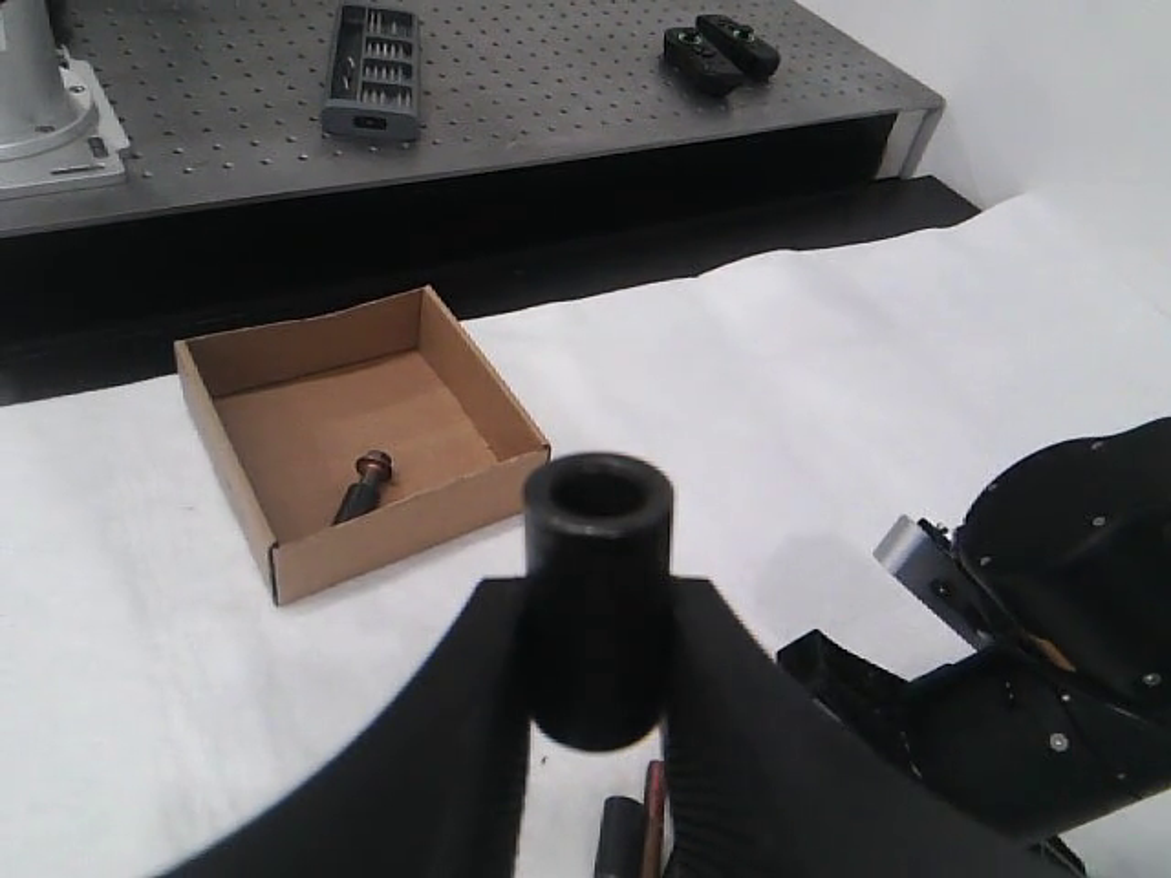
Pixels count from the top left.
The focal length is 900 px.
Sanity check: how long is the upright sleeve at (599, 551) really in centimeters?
3.7
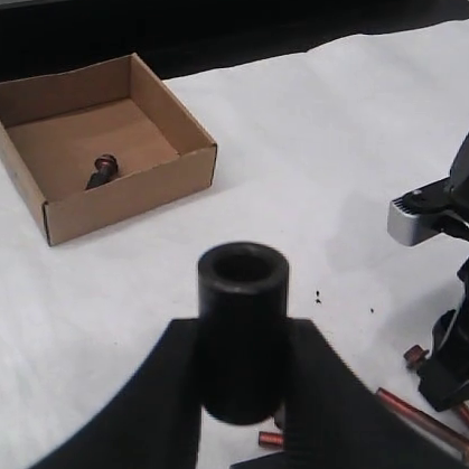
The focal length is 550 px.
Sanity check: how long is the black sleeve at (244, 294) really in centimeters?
3.6
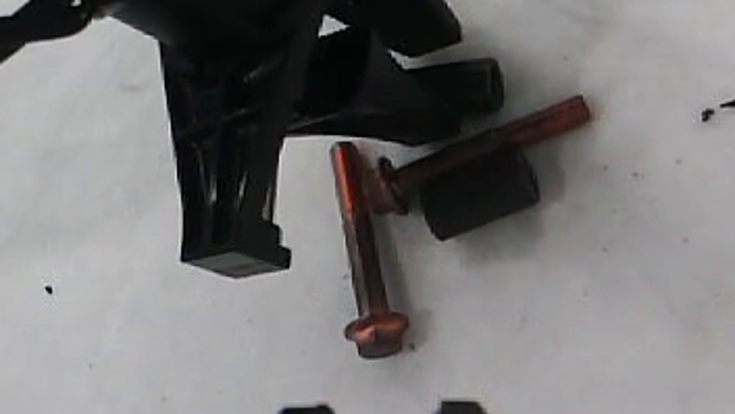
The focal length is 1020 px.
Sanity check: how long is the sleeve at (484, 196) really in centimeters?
3.6
